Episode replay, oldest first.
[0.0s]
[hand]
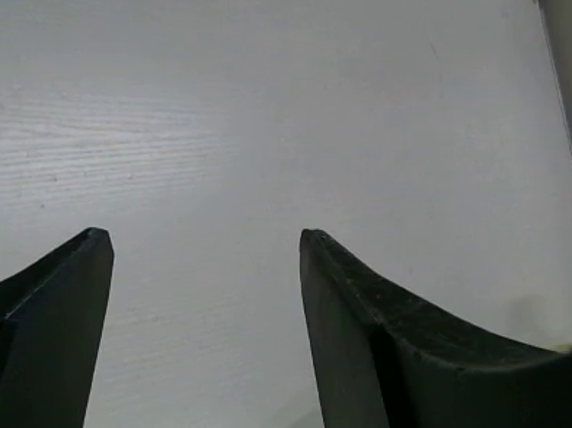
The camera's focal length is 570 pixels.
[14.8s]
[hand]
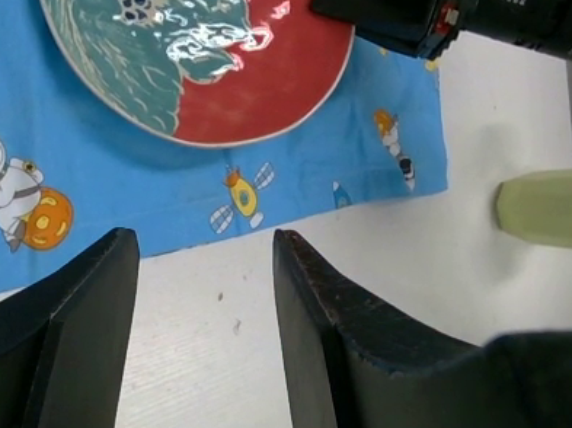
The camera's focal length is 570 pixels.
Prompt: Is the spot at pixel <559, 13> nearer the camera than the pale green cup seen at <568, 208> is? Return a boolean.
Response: true

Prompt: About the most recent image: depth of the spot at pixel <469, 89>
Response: roughly 605 millimetres

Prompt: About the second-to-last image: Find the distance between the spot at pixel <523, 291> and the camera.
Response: roughly 689 millimetres

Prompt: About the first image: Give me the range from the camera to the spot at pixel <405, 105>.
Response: roughly 596 millimetres

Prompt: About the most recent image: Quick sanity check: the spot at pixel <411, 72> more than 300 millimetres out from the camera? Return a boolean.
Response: true

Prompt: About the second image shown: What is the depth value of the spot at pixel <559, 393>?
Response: roughly 34 millimetres

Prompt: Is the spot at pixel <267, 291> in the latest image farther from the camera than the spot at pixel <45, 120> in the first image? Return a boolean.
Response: true

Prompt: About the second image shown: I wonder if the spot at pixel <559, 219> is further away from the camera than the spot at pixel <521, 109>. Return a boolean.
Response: false

